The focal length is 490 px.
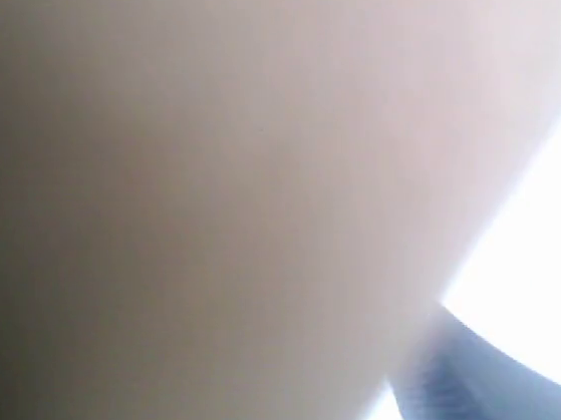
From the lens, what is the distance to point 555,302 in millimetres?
219

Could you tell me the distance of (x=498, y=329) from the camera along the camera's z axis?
0.23 metres

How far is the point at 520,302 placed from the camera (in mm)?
221

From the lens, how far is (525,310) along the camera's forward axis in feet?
0.73
